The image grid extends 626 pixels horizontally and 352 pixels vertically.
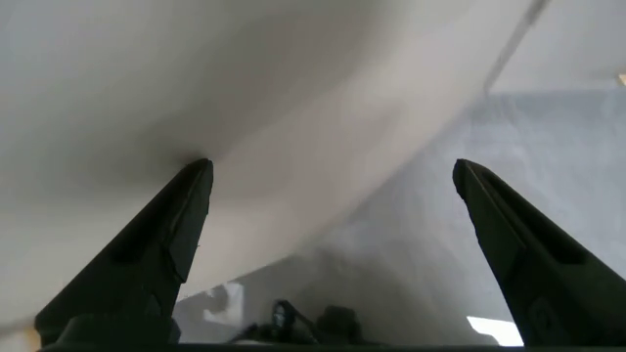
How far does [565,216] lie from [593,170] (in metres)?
0.089

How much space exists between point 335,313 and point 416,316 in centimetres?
16.0

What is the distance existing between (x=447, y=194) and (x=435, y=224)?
0.064m

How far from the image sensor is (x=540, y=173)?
0.570 metres

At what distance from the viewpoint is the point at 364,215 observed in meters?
0.674

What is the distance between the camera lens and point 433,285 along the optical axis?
608mm

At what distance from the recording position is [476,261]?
1.929ft

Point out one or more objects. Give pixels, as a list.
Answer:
- white door panel (245,88)

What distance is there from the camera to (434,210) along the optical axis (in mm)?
629

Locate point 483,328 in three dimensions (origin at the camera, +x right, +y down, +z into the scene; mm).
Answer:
(314, 275, 582)

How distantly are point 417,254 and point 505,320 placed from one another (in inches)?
7.33

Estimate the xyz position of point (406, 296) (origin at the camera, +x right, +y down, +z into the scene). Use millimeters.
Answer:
(184, 233, 624)

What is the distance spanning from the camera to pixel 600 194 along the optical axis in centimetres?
54.0

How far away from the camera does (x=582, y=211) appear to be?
548 mm

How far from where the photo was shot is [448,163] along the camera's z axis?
615mm
